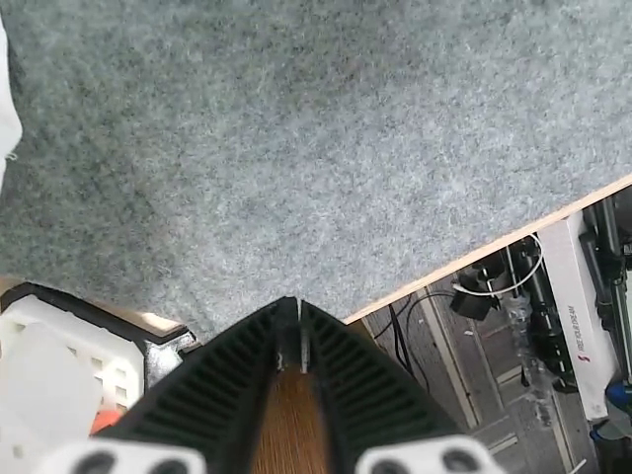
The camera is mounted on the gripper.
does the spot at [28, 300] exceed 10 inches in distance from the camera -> No
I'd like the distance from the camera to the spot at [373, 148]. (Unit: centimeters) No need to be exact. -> It's about 20 centimeters away.
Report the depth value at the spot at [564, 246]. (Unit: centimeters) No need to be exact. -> It's about 113 centimeters away.
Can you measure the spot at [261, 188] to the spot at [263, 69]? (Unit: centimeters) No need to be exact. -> They're about 5 centimeters apart.
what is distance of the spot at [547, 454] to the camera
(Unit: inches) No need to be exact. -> I'd say 61 inches.
